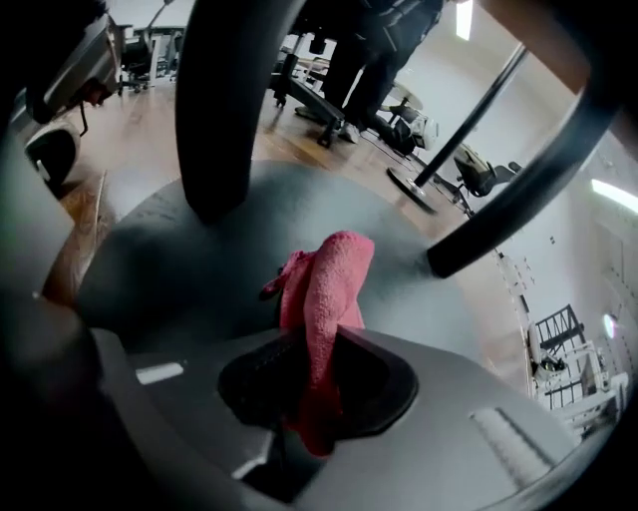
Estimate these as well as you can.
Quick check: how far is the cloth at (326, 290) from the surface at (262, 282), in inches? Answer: 2.4
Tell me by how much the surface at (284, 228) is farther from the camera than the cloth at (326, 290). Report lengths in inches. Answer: 2.8
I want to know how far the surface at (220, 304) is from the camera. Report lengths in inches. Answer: 3.8
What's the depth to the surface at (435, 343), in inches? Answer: 6.1
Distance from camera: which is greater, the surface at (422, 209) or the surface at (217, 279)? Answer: surface at (422, 209)
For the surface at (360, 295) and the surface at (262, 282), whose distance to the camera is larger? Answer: surface at (360, 295)
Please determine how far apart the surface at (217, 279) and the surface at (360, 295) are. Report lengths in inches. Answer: 5.3
